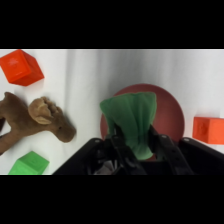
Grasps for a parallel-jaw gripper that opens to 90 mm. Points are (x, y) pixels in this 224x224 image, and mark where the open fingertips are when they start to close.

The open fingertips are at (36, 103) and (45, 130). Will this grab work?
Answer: No

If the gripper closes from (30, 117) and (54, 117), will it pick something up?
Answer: No

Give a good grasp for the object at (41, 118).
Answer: [[36, 129], [46, 104]]

